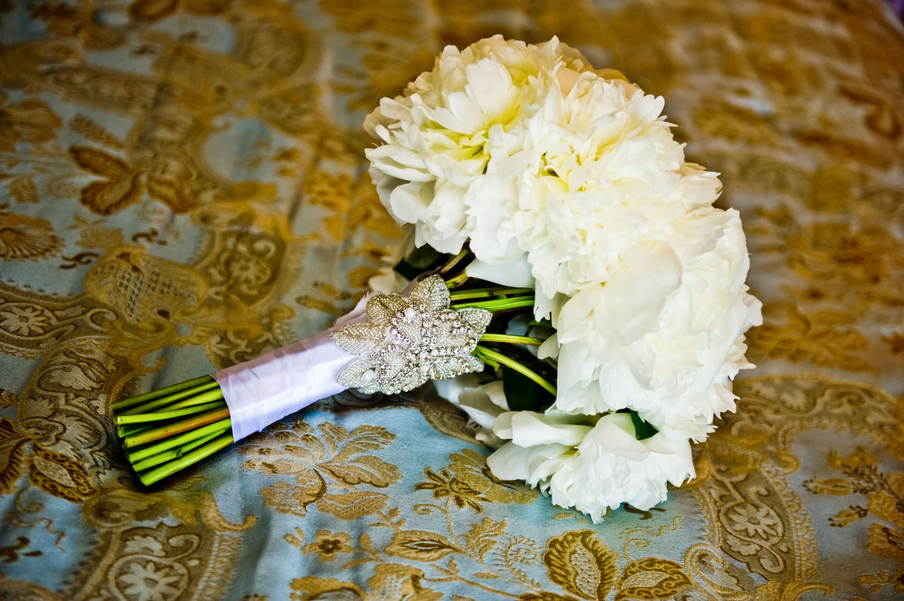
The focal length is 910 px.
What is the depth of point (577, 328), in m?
0.424
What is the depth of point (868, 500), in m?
0.531
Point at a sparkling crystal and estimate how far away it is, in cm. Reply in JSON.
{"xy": [404, 350], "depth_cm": 48.2}
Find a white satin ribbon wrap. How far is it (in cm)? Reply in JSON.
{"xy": [285, 380], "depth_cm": 48.0}
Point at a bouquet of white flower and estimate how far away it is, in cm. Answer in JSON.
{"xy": [525, 276], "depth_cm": 45.2}
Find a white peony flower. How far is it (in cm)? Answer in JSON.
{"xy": [466, 142], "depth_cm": 43.1}
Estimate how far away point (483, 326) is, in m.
0.479
